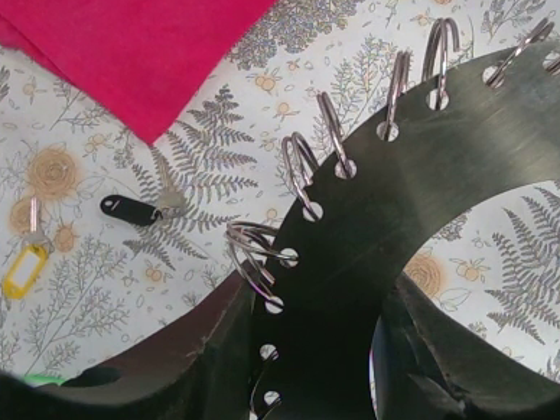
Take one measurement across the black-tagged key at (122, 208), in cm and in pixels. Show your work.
Actual span: about 4.9 cm
Endpoints: (101, 201), (157, 220)
Span in pixels = sqrt((157 - 101)^2 + (220 - 201)^2) = 59 px
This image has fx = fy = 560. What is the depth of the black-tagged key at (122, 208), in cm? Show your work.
Depth = focal length * actual span / span in pixels = 560 * 4.9 / 59 = 46.5 cm
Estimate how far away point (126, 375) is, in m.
0.07
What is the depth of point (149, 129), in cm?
45.9
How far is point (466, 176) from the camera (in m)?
0.11
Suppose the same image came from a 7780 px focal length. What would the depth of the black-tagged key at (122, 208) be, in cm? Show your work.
Depth = focal length * actual span / span in pixels = 7780 * 4.9 / 59 = 646.1 cm
